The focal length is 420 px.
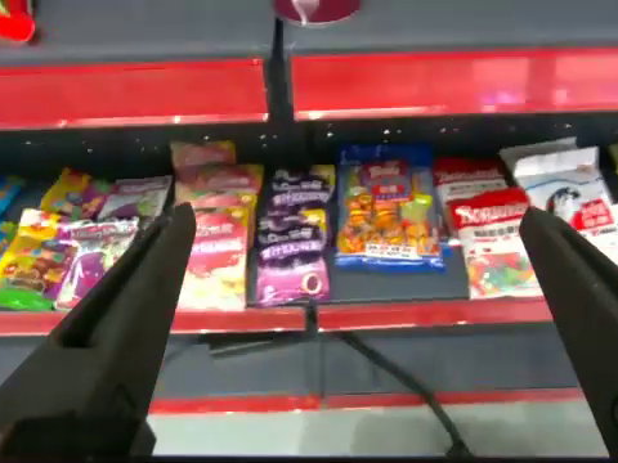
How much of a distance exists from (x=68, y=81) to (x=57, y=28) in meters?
0.05

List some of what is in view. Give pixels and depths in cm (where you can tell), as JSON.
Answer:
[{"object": "black cable", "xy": [394, 373]}, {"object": "candy bags", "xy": [383, 211], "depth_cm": 65.8}]

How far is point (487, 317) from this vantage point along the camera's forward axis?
61.6cm

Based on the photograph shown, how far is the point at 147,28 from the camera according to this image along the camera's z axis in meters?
0.30

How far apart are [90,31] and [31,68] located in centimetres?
4.7

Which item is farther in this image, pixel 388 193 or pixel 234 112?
pixel 388 193

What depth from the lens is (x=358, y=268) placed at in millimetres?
635

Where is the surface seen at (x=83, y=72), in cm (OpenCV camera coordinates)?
(-14.9, -10.5, 28.6)

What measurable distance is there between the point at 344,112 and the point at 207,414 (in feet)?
3.00

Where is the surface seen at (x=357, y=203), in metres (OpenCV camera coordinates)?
(0.076, -0.043, 0.667)

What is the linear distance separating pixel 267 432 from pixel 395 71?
0.92 m

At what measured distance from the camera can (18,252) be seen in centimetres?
69.2

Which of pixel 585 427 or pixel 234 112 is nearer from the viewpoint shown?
pixel 234 112

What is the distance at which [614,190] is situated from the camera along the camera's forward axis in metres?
0.69

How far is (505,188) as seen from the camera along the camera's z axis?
2.199 ft

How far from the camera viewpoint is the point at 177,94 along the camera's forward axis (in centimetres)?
28.9

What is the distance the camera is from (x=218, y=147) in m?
0.75

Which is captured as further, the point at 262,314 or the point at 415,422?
the point at 415,422
